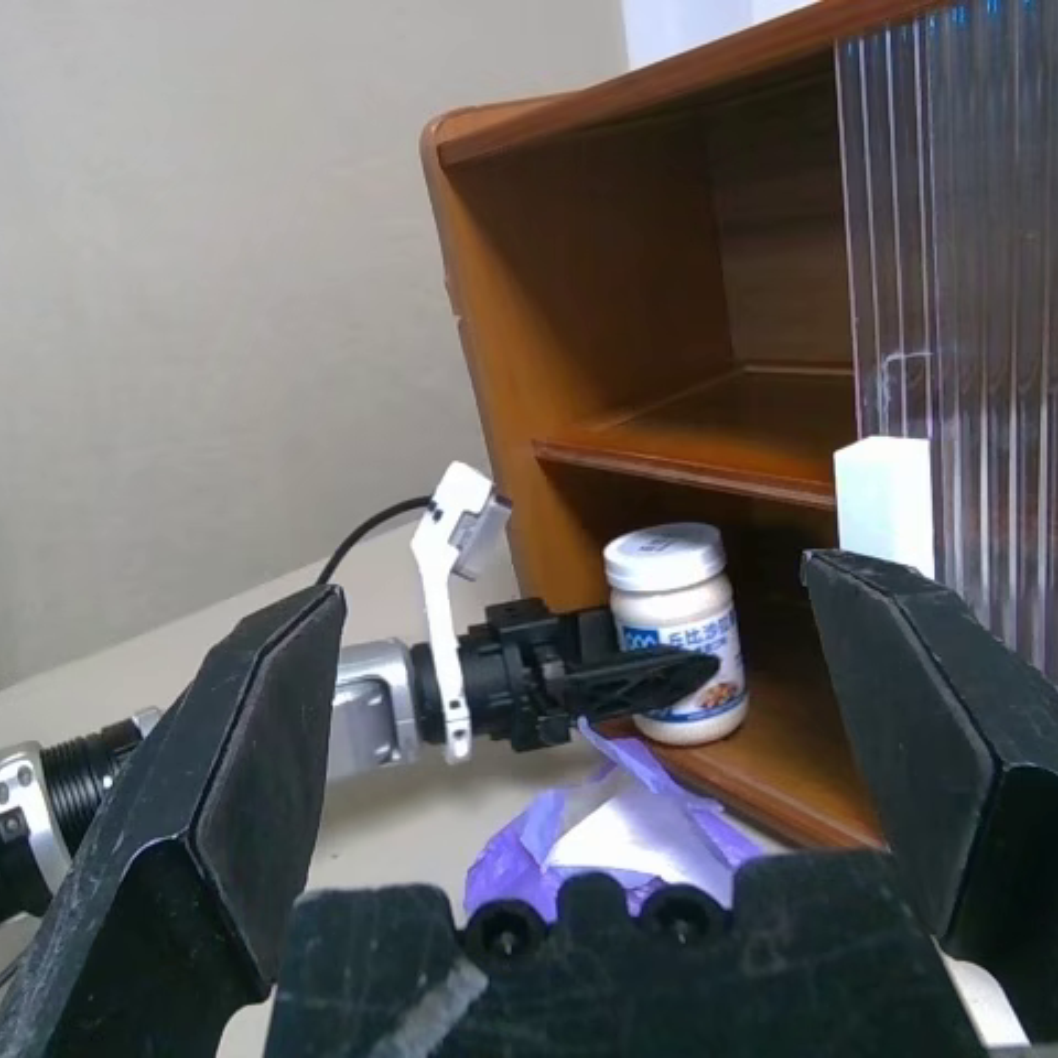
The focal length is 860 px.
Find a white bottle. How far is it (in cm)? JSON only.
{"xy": [668, 583], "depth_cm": 38.3}
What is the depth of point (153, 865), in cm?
6.6
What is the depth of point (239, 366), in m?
0.904
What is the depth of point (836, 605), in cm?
9.9
